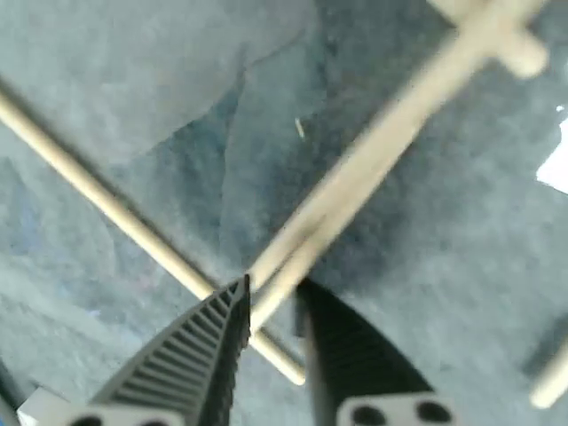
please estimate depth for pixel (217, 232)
It's 0.124 m away.

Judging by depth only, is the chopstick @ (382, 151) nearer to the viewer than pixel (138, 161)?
Yes

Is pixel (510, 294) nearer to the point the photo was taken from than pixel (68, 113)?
Yes

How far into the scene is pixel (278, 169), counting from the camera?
About 0.100 m.

